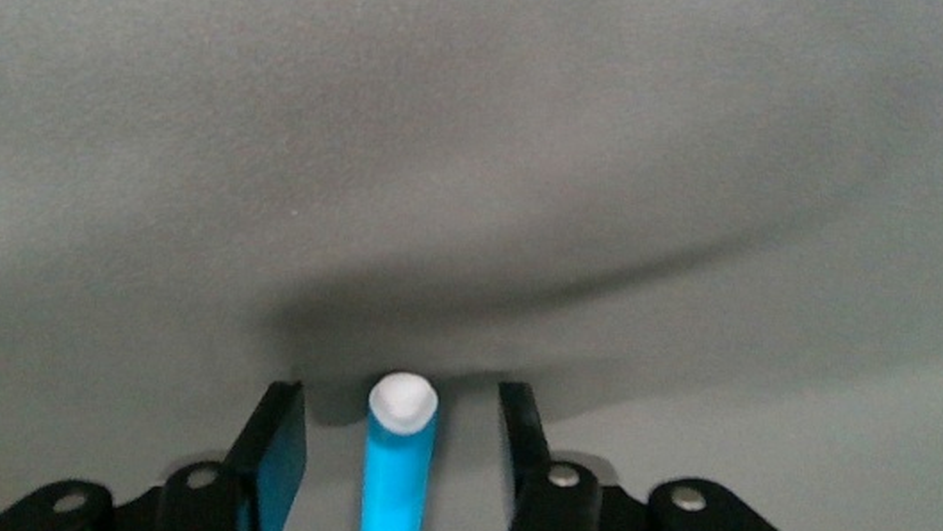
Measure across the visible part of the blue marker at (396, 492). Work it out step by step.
Actual span ≈ 1.4 cm
Endpoints: (364, 490), (425, 494)
Span in the image = √((425 − 364)² + (494 − 490)²) = 61 px
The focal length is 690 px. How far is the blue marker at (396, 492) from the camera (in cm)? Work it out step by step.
Depth = focal length × actual span ÷ span in the image = 690 × 1.4 ÷ 61 = 15.8 cm
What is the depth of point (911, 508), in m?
0.19
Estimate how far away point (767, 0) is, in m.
0.11
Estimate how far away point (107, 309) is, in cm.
14.1
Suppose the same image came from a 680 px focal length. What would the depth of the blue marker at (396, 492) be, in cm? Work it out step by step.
Depth = focal length × actual span ÷ span in the image = 680 × 1.4 ÷ 61 = 15.6 cm
